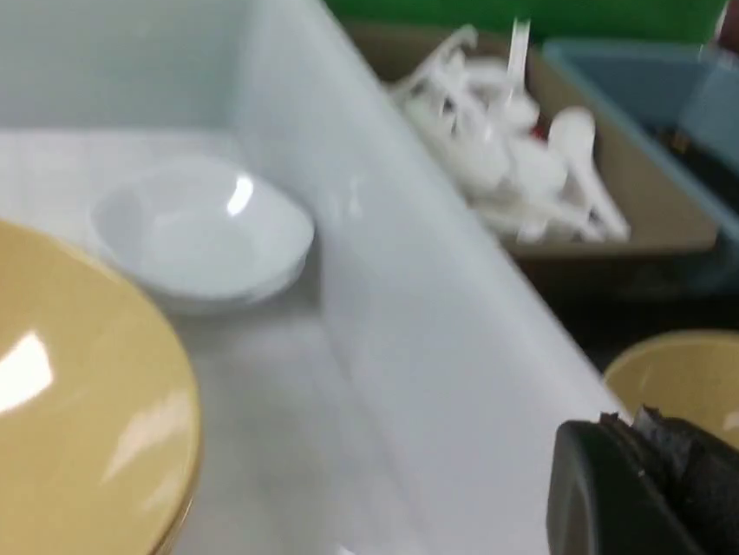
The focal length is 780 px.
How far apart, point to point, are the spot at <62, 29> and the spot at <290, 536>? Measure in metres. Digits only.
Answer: 0.387
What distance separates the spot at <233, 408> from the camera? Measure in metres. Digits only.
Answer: 0.447
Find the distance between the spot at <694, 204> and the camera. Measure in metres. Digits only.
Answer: 0.563
